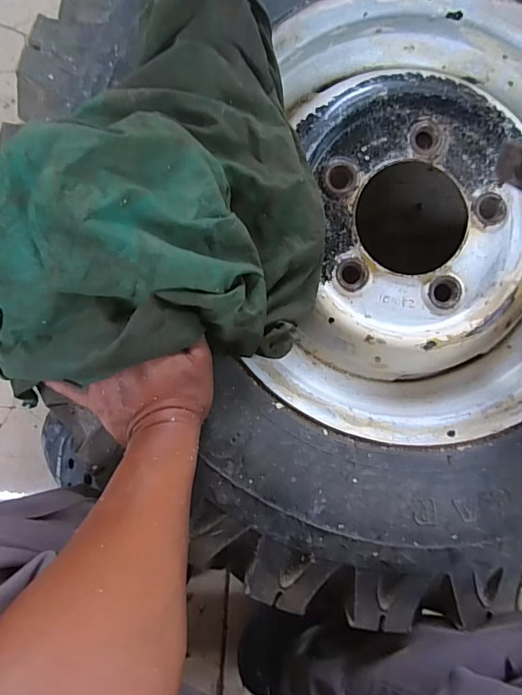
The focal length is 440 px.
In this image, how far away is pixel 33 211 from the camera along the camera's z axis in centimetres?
30.1

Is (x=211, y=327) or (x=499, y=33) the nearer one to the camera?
(x=211, y=327)

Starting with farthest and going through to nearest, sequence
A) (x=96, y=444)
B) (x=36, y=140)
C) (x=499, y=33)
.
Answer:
1. (x=499, y=33)
2. (x=96, y=444)
3. (x=36, y=140)

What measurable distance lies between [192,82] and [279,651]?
61.5 cm

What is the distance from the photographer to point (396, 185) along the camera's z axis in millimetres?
605

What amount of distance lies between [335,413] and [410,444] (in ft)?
0.250

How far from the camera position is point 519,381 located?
0.458m

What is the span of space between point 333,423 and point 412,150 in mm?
285

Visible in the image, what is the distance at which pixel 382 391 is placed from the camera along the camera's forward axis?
1.564 feet

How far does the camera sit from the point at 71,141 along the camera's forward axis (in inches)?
11.23

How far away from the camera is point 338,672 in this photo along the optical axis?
46.2 centimetres

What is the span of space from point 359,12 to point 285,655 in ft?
2.274

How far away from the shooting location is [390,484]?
41.3cm

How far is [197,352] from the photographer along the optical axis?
0.349 metres

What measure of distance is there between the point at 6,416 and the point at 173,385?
0.364 m

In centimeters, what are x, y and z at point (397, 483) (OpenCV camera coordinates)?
(12.3, 12.3, 41.5)

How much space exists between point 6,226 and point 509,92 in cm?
51.6

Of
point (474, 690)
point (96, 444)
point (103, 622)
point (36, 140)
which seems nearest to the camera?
point (103, 622)

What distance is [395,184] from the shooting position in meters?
0.604

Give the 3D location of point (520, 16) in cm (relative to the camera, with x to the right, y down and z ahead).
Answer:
(25.1, -32.3, 41.8)

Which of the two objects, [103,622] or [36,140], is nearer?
[103,622]

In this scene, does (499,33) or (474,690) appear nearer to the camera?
(474,690)

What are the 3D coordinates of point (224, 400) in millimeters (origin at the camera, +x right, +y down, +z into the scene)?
(-33, 46, 391)
